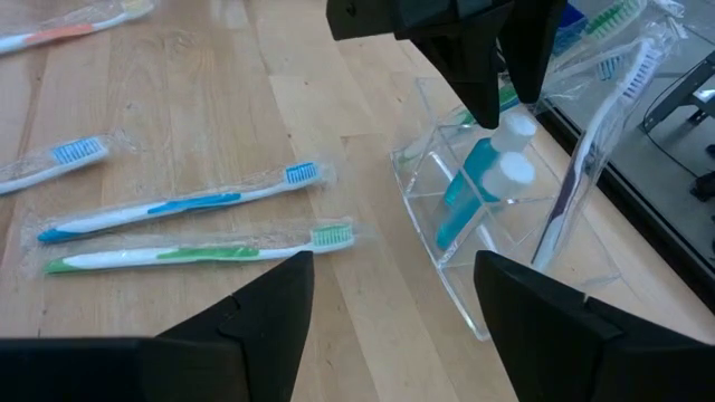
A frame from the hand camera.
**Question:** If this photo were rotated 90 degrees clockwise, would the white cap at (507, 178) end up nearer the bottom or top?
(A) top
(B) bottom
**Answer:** B

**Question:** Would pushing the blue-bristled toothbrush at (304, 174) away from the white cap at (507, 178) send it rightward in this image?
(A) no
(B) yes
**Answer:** A

